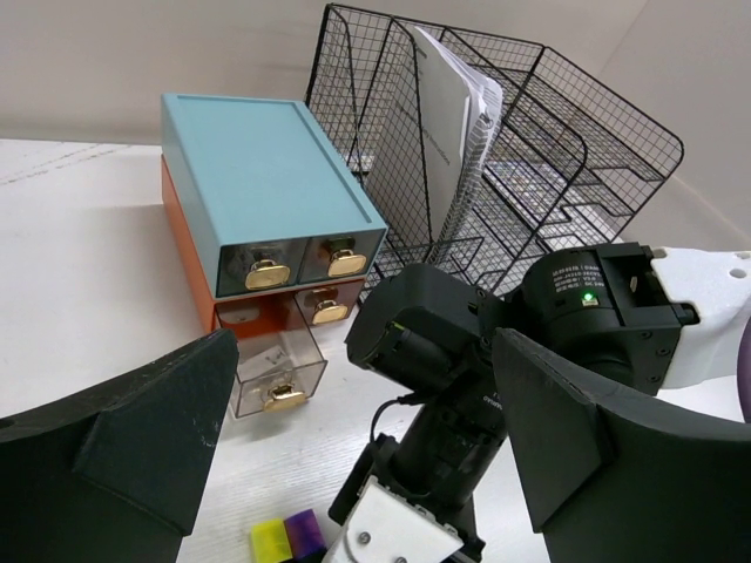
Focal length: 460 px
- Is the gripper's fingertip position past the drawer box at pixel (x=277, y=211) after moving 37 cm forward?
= Yes.
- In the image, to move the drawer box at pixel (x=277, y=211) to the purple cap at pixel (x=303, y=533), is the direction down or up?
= down
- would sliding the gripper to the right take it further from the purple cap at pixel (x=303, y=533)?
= Yes.
